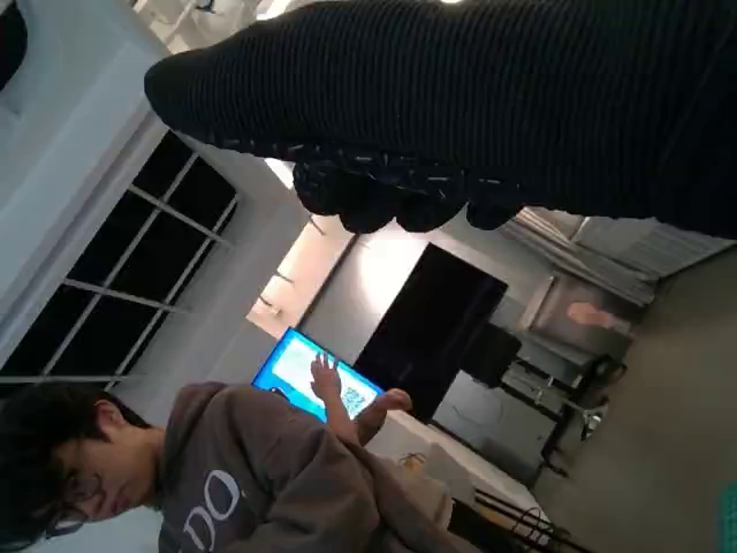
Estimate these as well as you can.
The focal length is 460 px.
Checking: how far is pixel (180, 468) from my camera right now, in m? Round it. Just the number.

0.68

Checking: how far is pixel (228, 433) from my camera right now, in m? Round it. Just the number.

0.66

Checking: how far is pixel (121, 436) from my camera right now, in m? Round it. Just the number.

0.67

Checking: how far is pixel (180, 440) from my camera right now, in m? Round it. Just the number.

0.68

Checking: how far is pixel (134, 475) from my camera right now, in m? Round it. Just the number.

0.66

